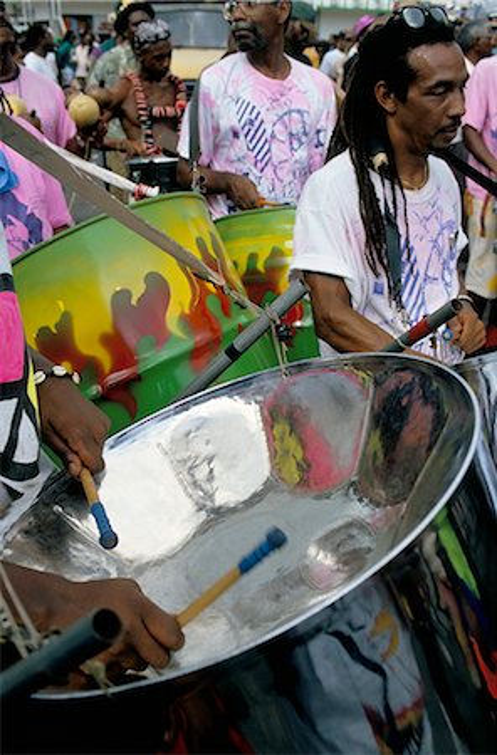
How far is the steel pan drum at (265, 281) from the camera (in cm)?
212.3
